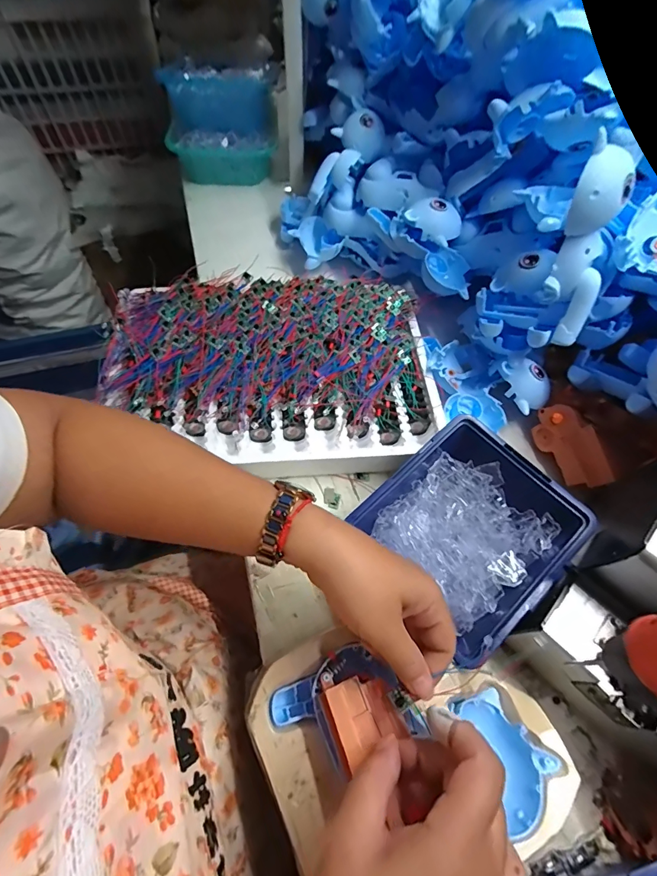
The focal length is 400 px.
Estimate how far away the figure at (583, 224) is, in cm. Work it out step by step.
Edges: (619, 145), (553, 344)
True size ≈ 17.8 cm
Apparent size = √((619 − 553)² + (344 − 145)²) = 210 px
Depth = focal length × true size / apparent size = 400 × 17.8 / 210 = 33.9 cm
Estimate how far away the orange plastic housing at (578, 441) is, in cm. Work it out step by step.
Edges: (543, 408), (603, 485)
True size ≈ 10.4 cm
Apparent size = √((603 − 543)² + (485 − 408)²) = 98 px
Depth = focal length × true size / apparent size = 400 × 10.4 / 98 = 42.4 cm
